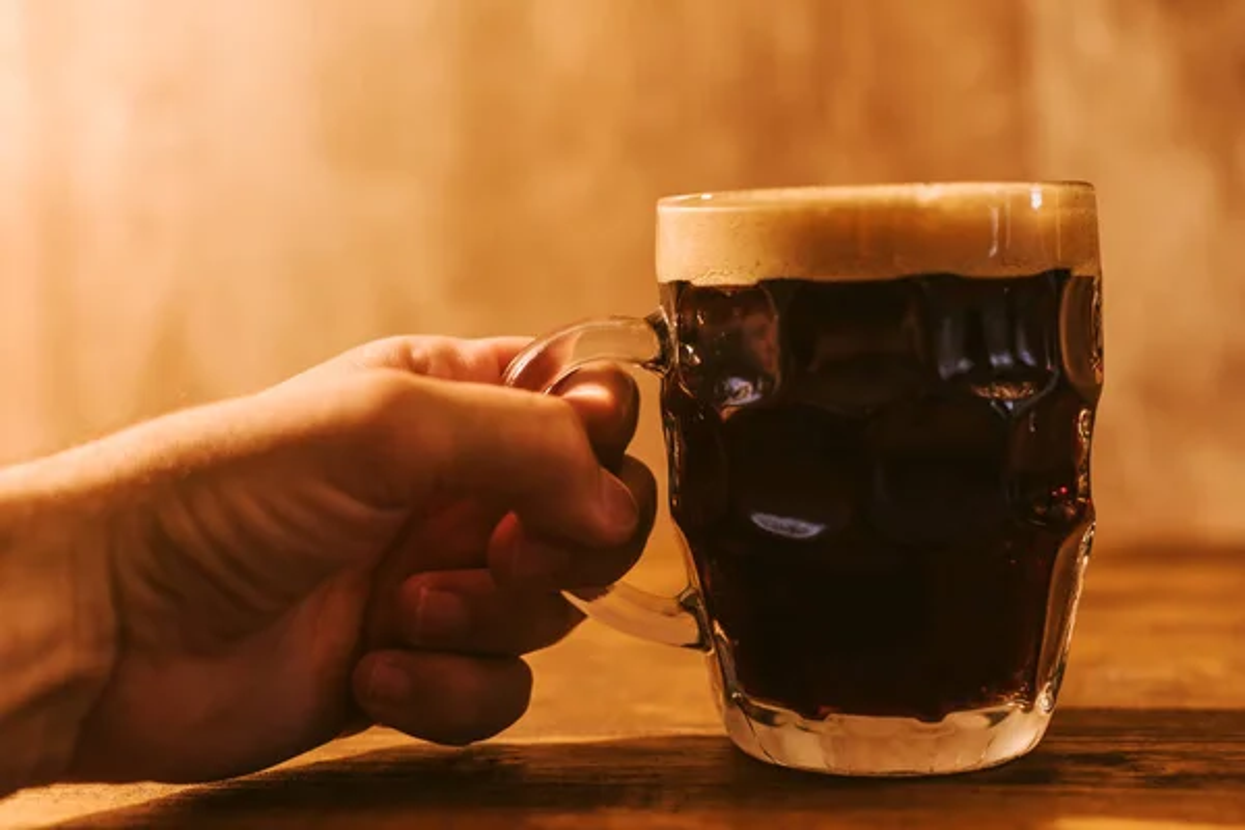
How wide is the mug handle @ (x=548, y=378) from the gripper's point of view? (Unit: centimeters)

Approx. 3.5 centimeters

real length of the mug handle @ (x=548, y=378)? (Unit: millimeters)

Approx. 70 millimeters

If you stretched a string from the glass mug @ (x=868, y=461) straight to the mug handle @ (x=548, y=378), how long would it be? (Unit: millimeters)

Approx. 75 millimeters

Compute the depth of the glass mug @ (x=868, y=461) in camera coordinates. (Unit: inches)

Approx. 19.4 inches

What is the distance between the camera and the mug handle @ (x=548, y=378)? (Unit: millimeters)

Approx. 524 millimeters

